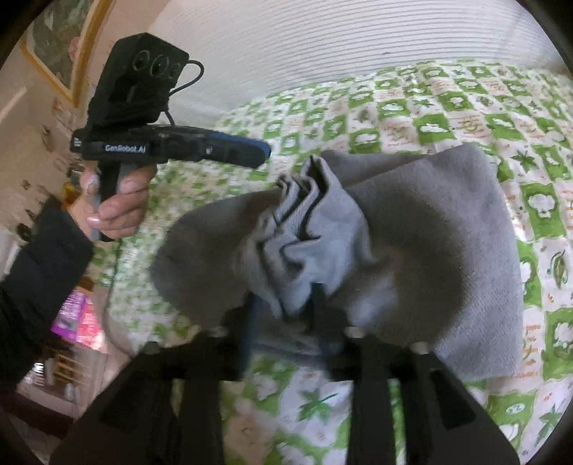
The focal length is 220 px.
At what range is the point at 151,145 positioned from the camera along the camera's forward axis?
0.422 ft

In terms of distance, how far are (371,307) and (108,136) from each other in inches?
8.79

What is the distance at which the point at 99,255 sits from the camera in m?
0.407

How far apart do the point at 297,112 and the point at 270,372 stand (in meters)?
0.373

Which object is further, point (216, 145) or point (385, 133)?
point (385, 133)

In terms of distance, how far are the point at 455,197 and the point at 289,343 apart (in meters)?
0.143

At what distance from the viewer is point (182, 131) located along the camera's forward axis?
0.433 feet

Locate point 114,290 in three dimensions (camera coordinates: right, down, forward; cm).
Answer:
(-43.4, 13.9, 42.3)

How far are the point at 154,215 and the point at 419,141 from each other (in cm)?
57.7

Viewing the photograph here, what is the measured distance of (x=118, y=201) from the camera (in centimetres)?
15.6

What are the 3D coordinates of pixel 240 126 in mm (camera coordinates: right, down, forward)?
(-98, -237, 430)

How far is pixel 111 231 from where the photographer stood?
17.5cm

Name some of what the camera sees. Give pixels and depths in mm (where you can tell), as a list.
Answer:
- green-and-white checked bed cover (429,107): 178 mm
- white ribbed pillow (322,35)

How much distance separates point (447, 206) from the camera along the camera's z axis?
0.112 meters

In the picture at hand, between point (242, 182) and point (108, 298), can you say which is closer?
point (242, 182)

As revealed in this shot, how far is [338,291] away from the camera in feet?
0.421

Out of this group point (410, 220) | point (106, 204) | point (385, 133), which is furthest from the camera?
point (385, 133)

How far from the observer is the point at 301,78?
35.6cm
